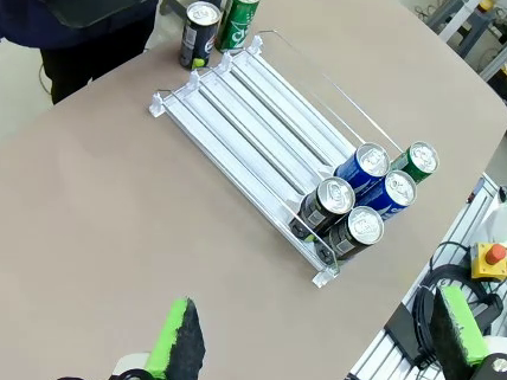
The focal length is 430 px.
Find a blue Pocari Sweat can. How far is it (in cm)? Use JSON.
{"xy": [393, 194], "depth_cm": 55.4}
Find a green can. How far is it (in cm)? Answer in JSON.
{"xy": [419, 160], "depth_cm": 59.4}
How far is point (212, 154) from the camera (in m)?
0.645
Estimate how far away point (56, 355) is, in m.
0.461
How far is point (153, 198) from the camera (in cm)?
59.3
